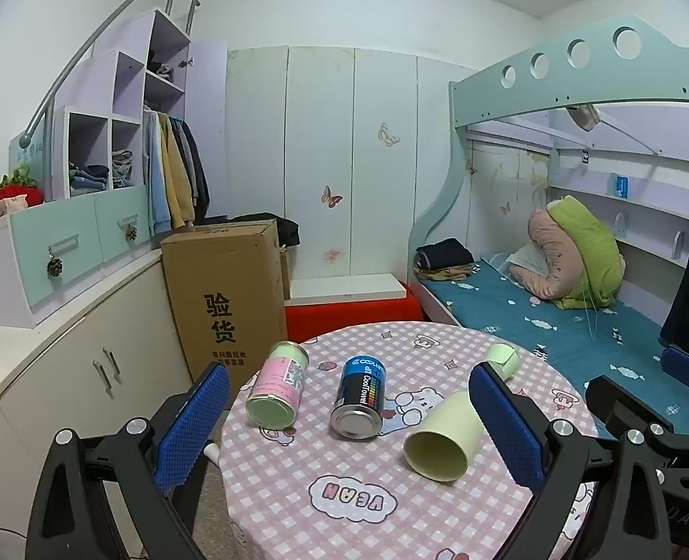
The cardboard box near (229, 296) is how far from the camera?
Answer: 110 cm
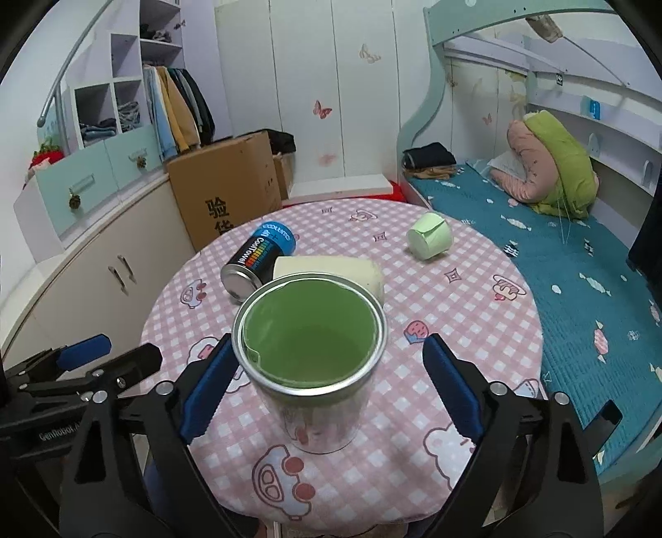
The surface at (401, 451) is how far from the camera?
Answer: 16 cm
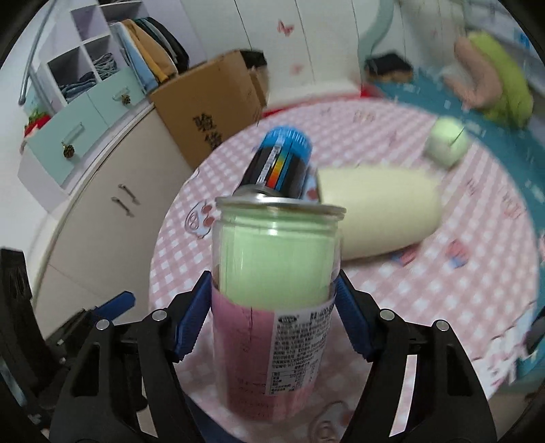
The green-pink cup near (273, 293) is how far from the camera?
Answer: 8 cm
